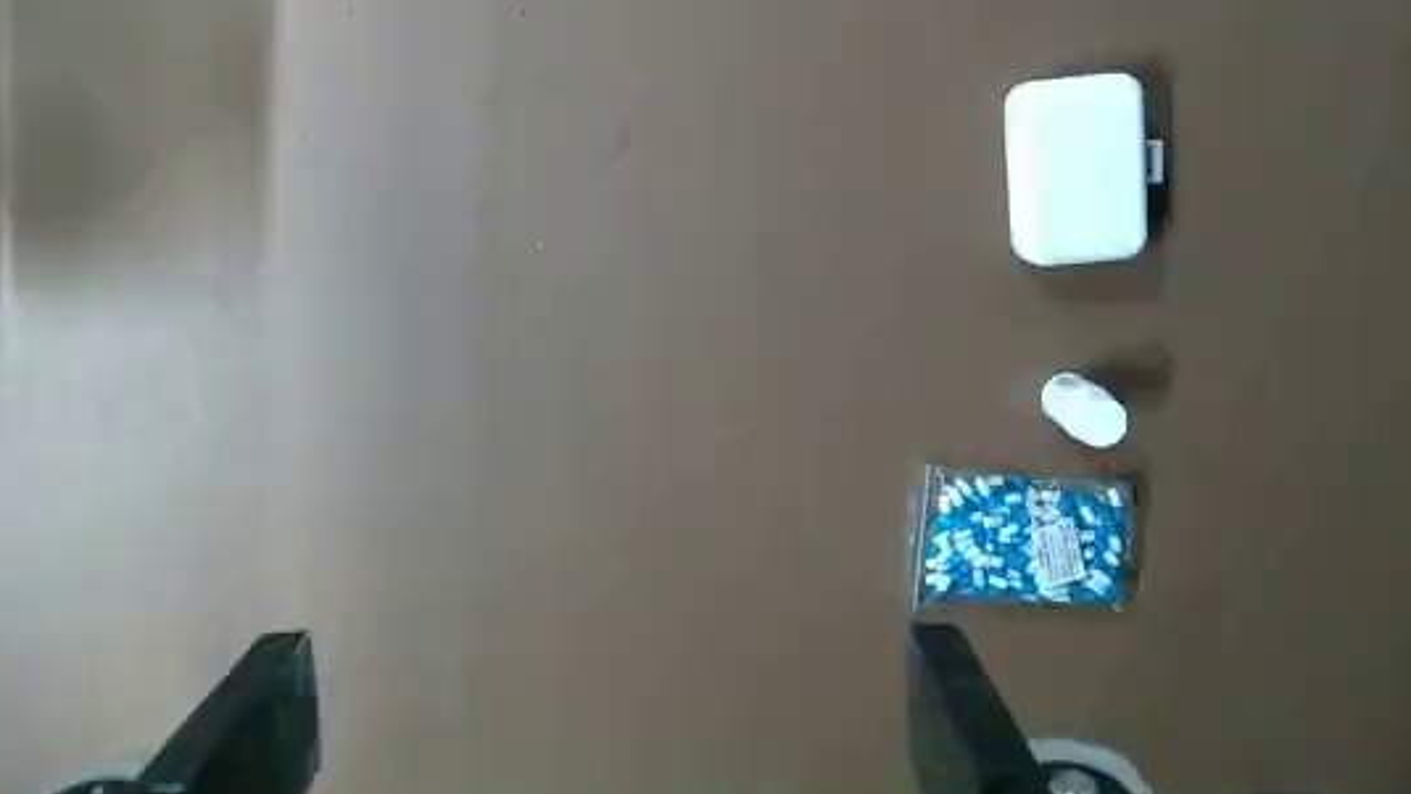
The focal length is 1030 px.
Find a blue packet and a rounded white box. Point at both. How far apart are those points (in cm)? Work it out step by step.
Blue packet: at (1027, 539), depth ≈ 64.7 cm
Rounded white box: at (1077, 172), depth ≈ 59.0 cm
Difference in the image plane ≈ 22.7 cm
Depth difference = 64.7 - 59.0 = 5.7 cm
Total distance = sqrt(difference in the image plane^2 + depth difference^2) = sqrt(22.7^2 + 5.7^2) = 23.4 cm
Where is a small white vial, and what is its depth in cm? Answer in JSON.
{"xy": [1087, 410], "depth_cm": 59.6}
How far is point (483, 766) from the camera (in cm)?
68.0
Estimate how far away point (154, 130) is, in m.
0.620
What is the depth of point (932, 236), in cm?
62.8
